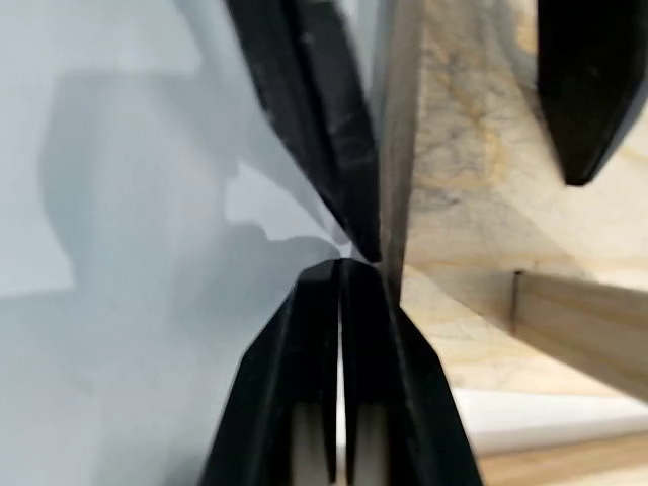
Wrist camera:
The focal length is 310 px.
- How far is the spot at pixel (x=568, y=155) from where the picture was taken in mm? Just the number.
= 95
- How far is the spot at pixel (x=467, y=346) from where the picture was taken in mm? Just the number.
= 102
- How far is the spot at pixel (x=386, y=97) from where the picture was taken in mm? Just the number.
= 101
- How far is the spot at pixel (x=608, y=159) from where the picture was taken in mm? Just the number.
= 87
- How far is the spot at pixel (x=482, y=224) from where the picture was taken in mm? Just the number.
= 101
- How far is the spot at pixel (x=66, y=111) from where the picture was taken in mm? Just the number.
= 81
- Depth to the spot at pixel (x=247, y=233), please. Give it in mm. Just the number.
= 93
